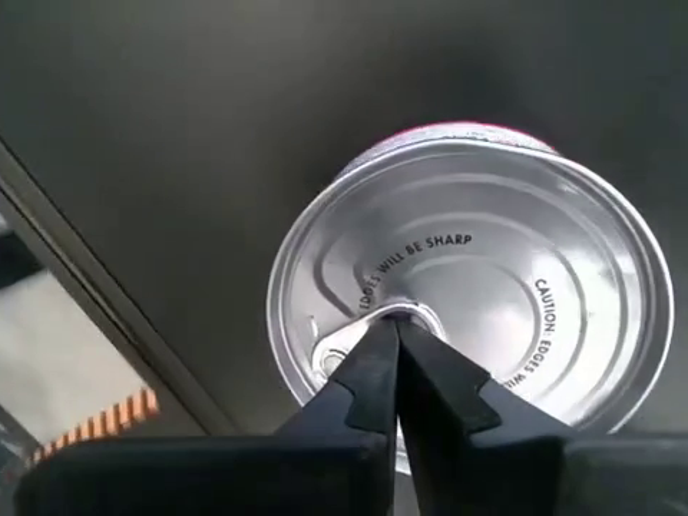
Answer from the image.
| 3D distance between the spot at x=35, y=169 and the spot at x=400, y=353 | 123 mm |
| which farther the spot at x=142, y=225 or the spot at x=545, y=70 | the spot at x=142, y=225 |
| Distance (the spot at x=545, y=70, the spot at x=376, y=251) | 58 mm |
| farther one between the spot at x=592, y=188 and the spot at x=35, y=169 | the spot at x=35, y=169 |
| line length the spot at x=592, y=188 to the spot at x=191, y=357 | 128 mm |
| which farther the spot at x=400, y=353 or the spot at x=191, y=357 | the spot at x=191, y=357 |
